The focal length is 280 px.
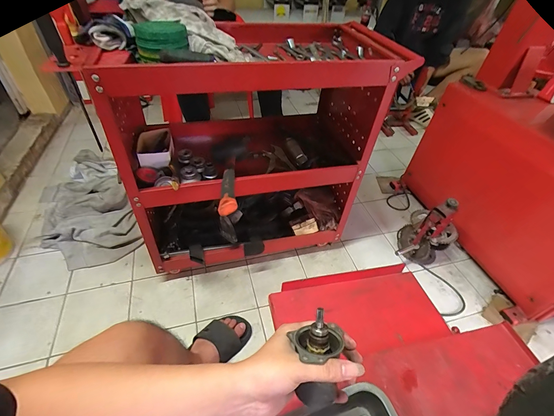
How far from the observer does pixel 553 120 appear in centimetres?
108.2

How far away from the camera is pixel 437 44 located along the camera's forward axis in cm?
167.7

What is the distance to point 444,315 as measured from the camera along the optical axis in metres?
0.967

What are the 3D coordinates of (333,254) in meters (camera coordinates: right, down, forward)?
(0.224, 0.182, 1.121)

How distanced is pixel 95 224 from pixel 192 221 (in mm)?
395

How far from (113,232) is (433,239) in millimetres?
1168

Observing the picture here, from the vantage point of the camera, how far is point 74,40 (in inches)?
23.44

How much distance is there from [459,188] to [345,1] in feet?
6.103

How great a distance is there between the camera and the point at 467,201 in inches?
45.90

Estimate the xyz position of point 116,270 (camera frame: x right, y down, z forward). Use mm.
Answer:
(-562, 220, 999)

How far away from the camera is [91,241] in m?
1.045

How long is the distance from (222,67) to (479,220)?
1.126 m

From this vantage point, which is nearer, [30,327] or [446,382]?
[446,382]

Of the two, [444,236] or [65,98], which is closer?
[444,236]

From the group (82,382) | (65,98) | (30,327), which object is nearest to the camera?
(82,382)

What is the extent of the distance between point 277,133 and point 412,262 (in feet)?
2.374

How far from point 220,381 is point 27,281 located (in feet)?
3.307

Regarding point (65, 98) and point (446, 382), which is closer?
point (446, 382)

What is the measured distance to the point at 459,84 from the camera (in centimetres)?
111.7

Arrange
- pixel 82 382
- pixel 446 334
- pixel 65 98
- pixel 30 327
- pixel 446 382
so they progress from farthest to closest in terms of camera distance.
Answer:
pixel 65 98 > pixel 30 327 > pixel 446 334 > pixel 446 382 > pixel 82 382

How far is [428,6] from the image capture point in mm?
1603

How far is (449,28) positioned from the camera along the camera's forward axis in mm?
1627

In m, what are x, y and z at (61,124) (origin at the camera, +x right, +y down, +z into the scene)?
(-1.145, -0.445, 1.510)
